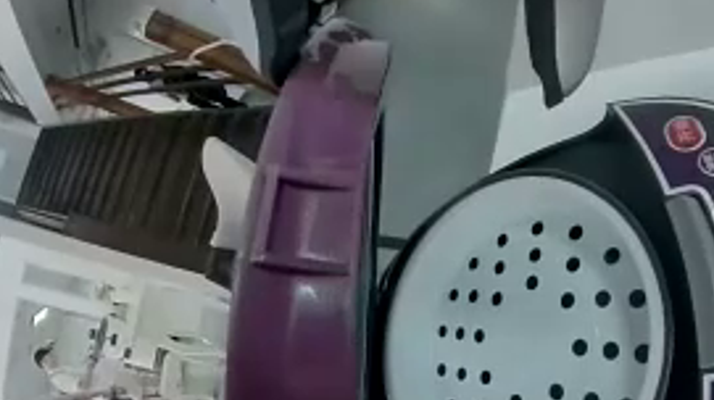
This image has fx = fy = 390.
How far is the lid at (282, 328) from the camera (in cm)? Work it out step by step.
True size ~ 3.2 cm
Edges: (230, 326), (367, 332)
Size in the image = sqrt((367 - 230)**2 + (332 - 326)**2) = 137 px
Distance = focal length * true size / size in the image = 390 * 3.2 / 137 = 9.1 cm
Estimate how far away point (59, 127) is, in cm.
357.4
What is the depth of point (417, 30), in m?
1.972
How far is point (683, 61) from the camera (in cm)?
35.7
